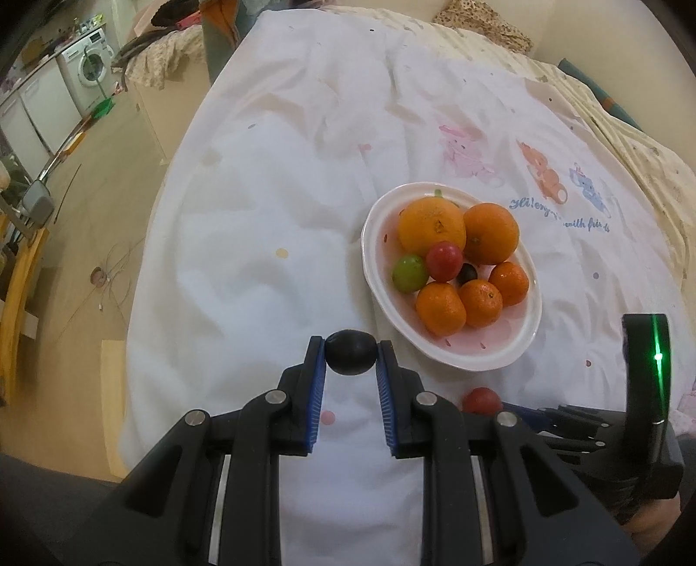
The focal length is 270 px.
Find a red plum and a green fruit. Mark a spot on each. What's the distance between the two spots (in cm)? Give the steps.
Red plum: at (444, 261), depth ≈ 19.1 cm
Green fruit: at (410, 273), depth ≈ 21.1 cm
Gap in the image plane ≈ 2.3 cm
Depth gap = 21.1 - 19.1 = 2.0 cm
Straight-line distance = sqrt(gap in the image plane^2 + depth gap^2) = sqrt(2.3^2 + 2.0^2) = 3.0 cm
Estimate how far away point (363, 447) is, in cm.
16.3
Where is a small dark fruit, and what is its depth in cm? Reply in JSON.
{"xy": [468, 273], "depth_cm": 23.7}
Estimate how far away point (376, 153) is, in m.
0.287
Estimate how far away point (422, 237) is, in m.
0.214
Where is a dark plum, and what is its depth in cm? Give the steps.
Pixel: (351, 354)
Opposite edges: (351, 329), (351, 375)
Size in pixels = 375 - 329 = 46 px
Physical size ≈ 2.0 cm
Depth = focal length * physical size / size in pixels = 270 * 2.0 / 46 = 11.7 cm
